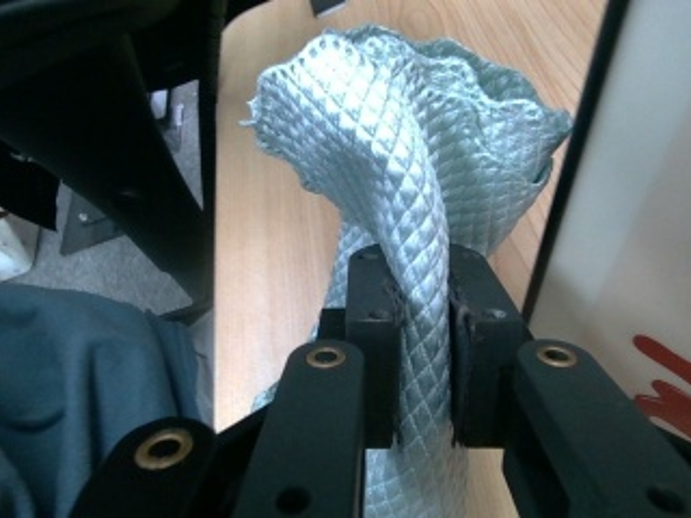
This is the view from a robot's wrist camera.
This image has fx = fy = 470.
Can you tell me which is farther away, the pale green quilted cloth at 404,130 or the surface at 309,223? Answer in a sentence. It would be the surface at 309,223.
farther from camera: the surface at 20,402 or the surface at 426,147? Tell me briefly. the surface at 20,402
am i right that the surface at 651,320 is further from camera than the surface at 59,197
Return a boolean. false
Find the distance between the surface at 348,63 and the camera. Tell me briefly. 81 mm, roughly.
How far is the surface at 333,169 from where the picture was taken? Tell me briefly. 88 mm or so.
